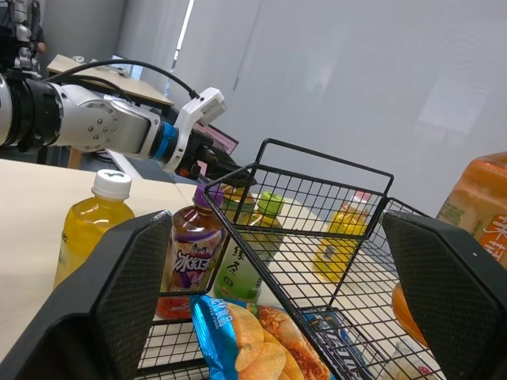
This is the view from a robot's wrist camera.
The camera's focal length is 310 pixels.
Prompt: Is the lime cap @ (270, 203) small enough across to fit a 12 millimetres opening? (yes/no)
Response: No

Prompt: The white cap @ (112, 185) vs the lime cap @ (270, 203), which is nearer the lens?
Response: The white cap

Prompt: Find the distance between the lime cap @ (270, 203) and the white cap @ (112, 185). Give it in millimeters. Roughly is fine. Say it as you would aloud.
Response: One hundred seventy-four millimetres

